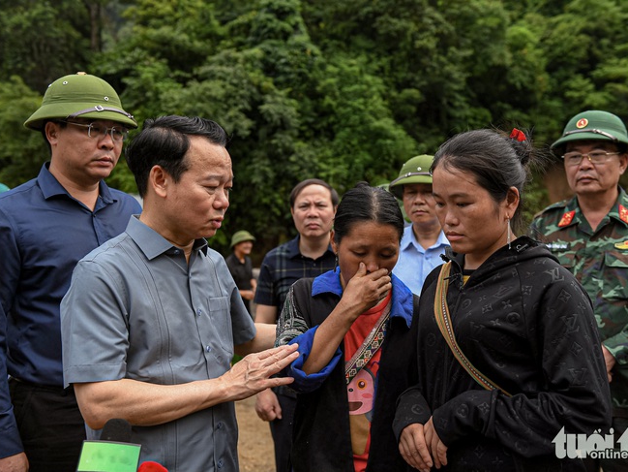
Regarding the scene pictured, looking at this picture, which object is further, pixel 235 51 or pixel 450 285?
pixel 235 51

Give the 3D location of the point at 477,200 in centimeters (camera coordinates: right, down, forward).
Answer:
(55, -12, 200)

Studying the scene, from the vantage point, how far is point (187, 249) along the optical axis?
2.24 metres

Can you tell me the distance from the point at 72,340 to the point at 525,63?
19838 millimetres

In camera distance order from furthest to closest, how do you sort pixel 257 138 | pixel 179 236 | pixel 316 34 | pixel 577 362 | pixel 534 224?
1. pixel 316 34
2. pixel 257 138
3. pixel 534 224
4. pixel 179 236
5. pixel 577 362

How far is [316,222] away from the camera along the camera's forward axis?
13.6 feet

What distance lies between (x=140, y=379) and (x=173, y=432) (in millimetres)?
209

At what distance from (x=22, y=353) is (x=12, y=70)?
62.3ft

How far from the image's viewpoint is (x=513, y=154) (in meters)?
2.09

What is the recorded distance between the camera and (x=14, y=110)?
16376mm

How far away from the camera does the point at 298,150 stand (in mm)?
16008

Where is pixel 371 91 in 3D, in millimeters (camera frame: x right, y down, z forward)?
(1640, -4140, 17274)

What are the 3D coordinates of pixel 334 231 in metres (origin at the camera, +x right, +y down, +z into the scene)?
(0.08, -0.02, 2.45)

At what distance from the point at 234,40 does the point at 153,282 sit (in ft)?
57.2

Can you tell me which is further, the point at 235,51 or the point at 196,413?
the point at 235,51

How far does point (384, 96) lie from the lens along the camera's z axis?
18188mm

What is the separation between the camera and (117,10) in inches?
1051

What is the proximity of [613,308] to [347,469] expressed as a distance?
2.06 meters

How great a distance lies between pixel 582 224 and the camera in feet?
12.3

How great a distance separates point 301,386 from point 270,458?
4.23 m

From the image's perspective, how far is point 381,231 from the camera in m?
2.25

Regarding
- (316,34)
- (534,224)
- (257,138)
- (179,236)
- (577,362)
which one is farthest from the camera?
(316,34)

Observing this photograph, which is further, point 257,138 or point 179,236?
point 257,138
